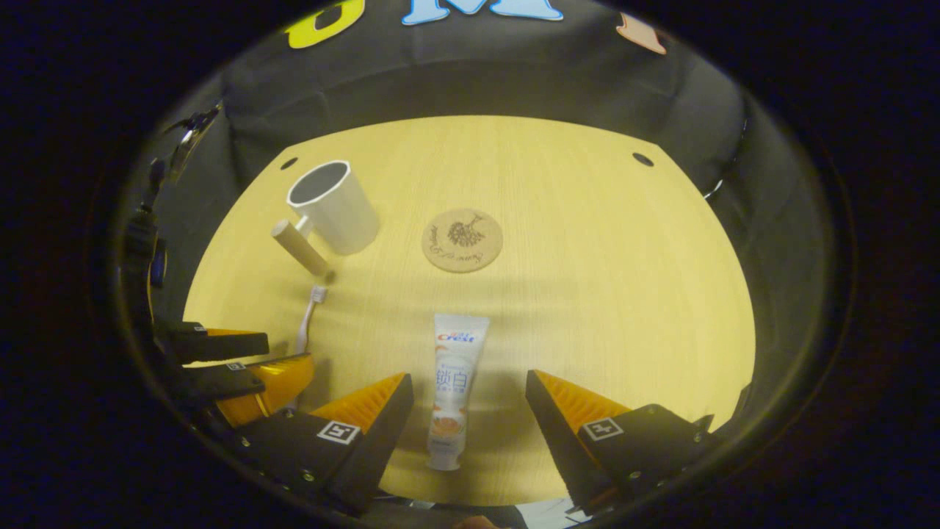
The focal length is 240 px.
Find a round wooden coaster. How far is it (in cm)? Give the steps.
Location: (461, 241)
Endpoints: (422, 240), (501, 240)
Span in the image = 501 - 422 = 79 px
Physical span ≈ 9.6 cm
Distance = focal length · physical span / span in the image = 240 · 9.6 / 79 = 29.2 cm
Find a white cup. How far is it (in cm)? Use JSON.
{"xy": [327, 200], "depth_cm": 18.8}
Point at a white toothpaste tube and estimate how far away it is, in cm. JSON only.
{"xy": [458, 329], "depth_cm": 21.1}
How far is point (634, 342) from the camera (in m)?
0.20
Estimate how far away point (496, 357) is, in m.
0.21
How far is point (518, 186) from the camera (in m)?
0.33
